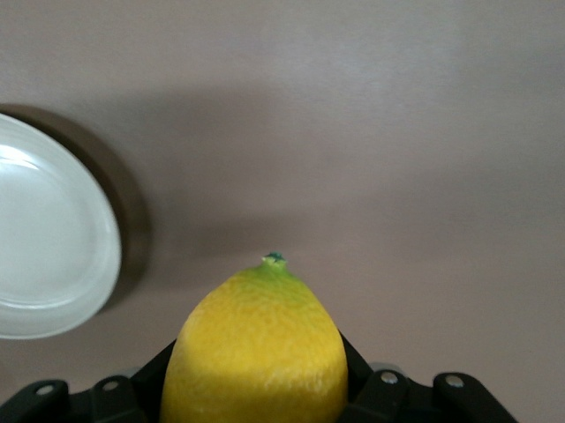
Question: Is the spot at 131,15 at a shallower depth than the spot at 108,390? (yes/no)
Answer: No

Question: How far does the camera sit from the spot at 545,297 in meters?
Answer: 0.321 m

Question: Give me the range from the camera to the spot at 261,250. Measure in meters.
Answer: 0.300 m

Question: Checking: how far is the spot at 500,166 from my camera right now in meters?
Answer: 0.280 m

